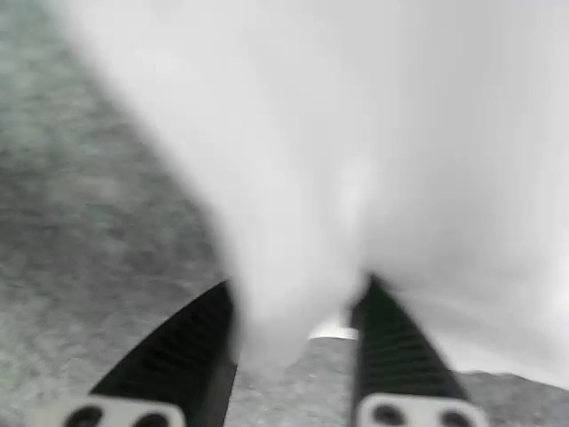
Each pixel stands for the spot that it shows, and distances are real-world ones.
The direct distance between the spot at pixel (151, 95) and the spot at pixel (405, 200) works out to 2.7in.
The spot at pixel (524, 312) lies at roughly 5.0in from the camera.
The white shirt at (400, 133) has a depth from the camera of 3.8in.
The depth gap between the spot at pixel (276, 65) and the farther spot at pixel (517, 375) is 2.1in.
